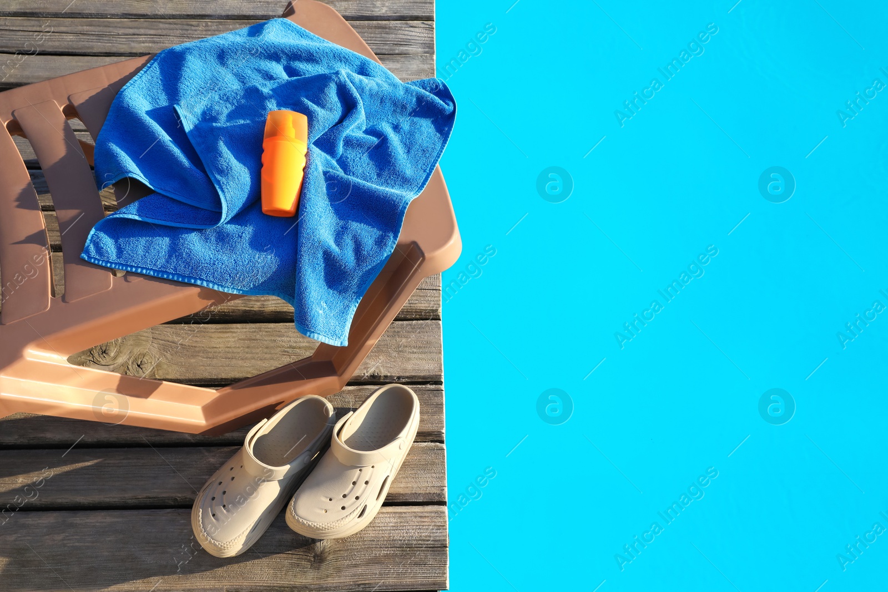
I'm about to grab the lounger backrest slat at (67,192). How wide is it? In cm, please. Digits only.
5.7
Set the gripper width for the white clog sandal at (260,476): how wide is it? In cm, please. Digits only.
10.5
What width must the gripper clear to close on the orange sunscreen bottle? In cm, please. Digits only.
5.8
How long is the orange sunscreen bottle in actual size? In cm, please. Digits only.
14.2
